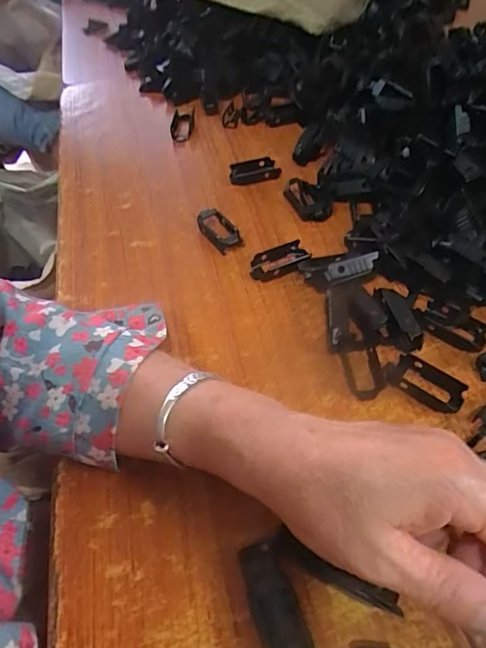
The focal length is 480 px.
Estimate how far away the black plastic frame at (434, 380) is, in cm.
31.1
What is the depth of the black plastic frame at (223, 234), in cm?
40.7
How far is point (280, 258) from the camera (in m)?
0.383
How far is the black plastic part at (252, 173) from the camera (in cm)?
46.6
